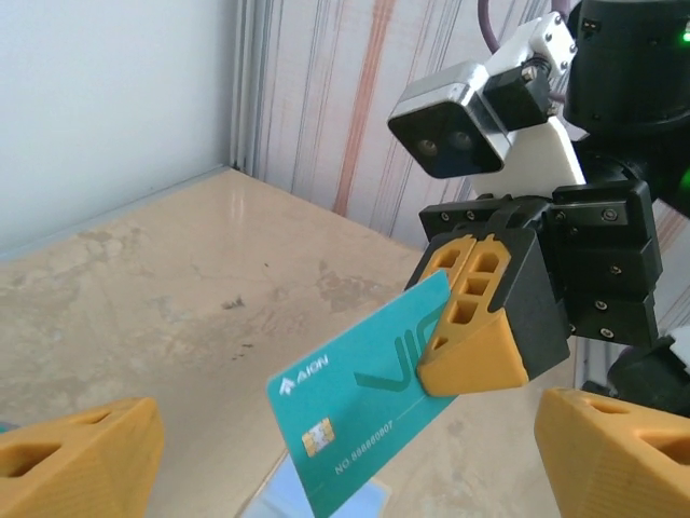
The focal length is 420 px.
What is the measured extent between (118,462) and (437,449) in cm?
42.0

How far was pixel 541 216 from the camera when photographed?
174 millimetres

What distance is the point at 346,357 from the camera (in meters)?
0.14

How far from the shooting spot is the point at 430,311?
16.3 centimetres

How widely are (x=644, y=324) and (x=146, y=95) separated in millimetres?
792

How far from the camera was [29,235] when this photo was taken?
65.5 cm

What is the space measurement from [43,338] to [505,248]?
496 mm

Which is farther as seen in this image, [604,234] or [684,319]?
[684,319]

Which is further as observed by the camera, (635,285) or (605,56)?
(605,56)

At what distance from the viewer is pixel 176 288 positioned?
0.56 meters

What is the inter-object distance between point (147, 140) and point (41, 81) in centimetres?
21.2

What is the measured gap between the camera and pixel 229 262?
2.049 feet

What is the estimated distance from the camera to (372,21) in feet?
2.29

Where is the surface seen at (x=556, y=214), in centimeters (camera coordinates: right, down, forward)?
(9.4, -1.8, 18.1)

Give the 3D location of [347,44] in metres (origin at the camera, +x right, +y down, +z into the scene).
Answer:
(0.012, -0.370, 0.733)

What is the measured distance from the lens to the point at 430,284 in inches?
6.43

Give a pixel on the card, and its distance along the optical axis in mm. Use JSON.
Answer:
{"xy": [356, 400], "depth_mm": 141}

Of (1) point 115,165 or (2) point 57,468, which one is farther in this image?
(1) point 115,165
